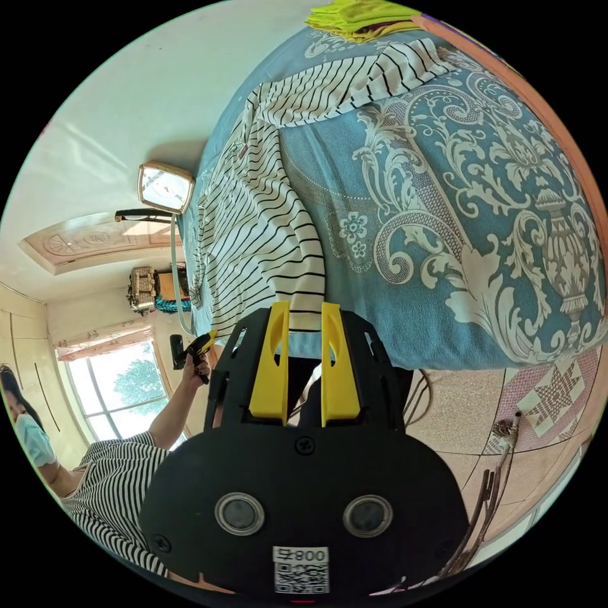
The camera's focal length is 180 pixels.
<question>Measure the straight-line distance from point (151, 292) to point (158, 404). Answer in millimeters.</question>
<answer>2787 mm</answer>
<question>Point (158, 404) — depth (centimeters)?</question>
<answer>299.5 cm</answer>
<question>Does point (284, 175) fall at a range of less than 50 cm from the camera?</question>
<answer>yes</answer>
